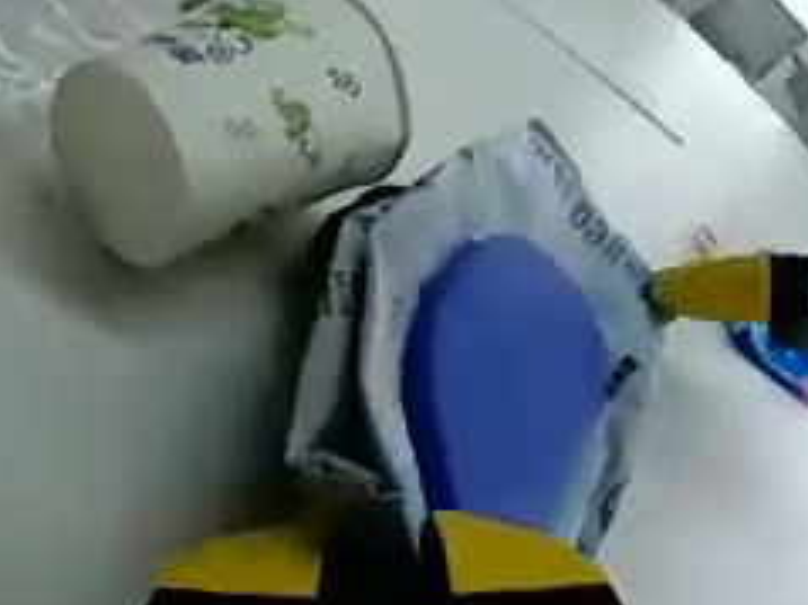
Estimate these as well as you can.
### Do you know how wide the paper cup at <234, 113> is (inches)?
I'd estimate 2.0 in.

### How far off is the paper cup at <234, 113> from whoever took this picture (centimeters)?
Roughly 15.9 cm from the viewpoint.

